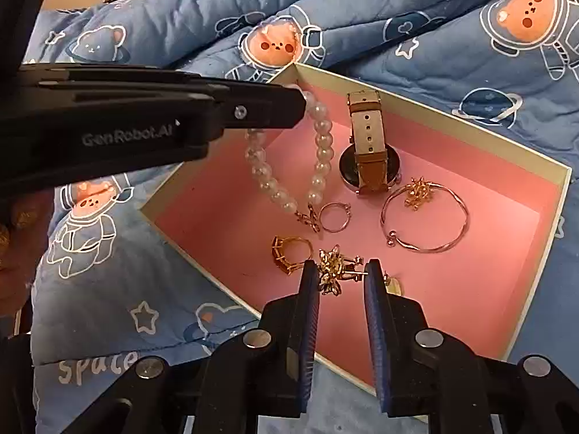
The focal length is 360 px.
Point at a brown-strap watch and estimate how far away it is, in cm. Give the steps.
Position in the image: (364, 103)
Edge pixels: (361, 90), (376, 191)
Span in the image = √((376 − 361)² + (191 − 90)²) = 102 px
True span ≈ 5.8 cm
Distance = focal length × true span ÷ span in the image = 360 × 5.8 ÷ 102 = 20.5 cm
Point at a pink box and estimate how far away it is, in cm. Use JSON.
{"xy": [473, 291], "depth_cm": 18.3}
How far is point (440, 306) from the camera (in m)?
0.181
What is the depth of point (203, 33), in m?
0.266
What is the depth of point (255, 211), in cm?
22.9
